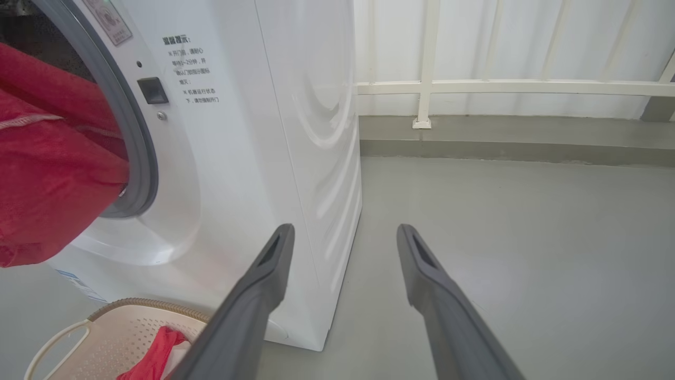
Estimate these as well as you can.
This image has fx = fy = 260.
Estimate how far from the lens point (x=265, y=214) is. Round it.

I'd estimate 11 inches.

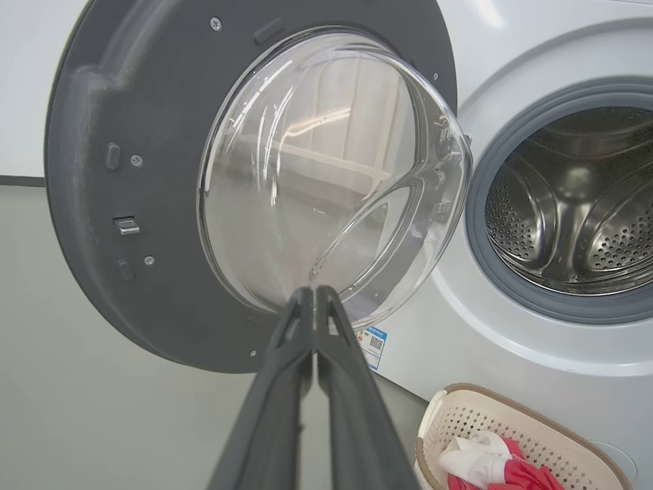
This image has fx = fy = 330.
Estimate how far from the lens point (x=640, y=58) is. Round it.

I'd estimate 15 inches.

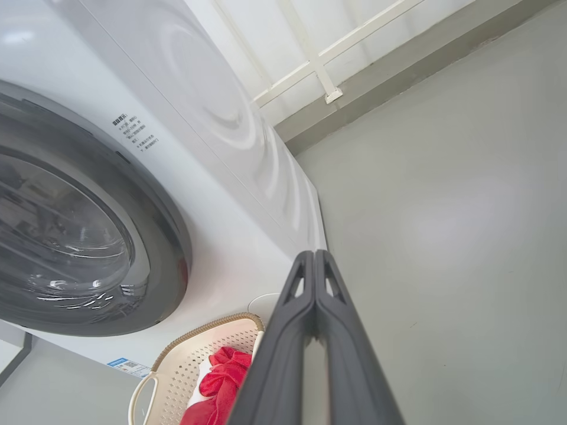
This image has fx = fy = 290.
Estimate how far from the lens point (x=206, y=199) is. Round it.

I'd estimate 18 inches.

